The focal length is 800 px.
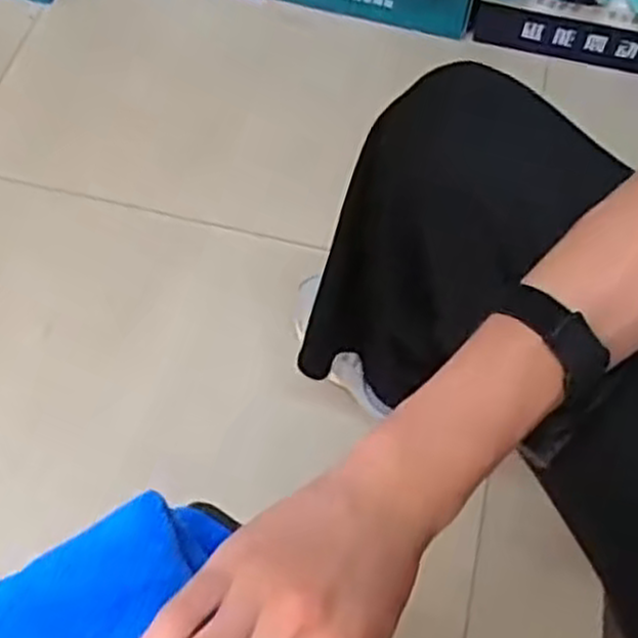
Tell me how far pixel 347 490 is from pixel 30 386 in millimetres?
735

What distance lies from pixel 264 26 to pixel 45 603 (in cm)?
117.6

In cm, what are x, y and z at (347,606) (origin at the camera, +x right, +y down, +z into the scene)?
(1.1, 11.2, 31.2)

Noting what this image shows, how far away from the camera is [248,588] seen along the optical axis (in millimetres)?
311

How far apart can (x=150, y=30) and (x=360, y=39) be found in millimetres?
367

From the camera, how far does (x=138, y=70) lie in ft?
4.529

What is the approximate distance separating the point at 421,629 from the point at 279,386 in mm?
331

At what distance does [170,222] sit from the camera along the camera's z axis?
1.059 meters

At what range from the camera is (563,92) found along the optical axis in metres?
1.298

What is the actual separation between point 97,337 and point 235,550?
2.395 ft

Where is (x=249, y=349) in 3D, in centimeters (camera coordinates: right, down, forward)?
(-8.8, 3.9, 102.2)

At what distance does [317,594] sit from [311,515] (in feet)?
0.122

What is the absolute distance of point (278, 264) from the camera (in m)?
1.047

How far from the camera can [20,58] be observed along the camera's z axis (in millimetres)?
1335

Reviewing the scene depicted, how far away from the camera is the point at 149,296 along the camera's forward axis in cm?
102.7

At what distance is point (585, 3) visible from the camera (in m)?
1.135

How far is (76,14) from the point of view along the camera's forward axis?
1.344 meters

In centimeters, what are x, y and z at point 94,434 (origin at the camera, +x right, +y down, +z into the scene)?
(-27.6, 14.3, 99.9)
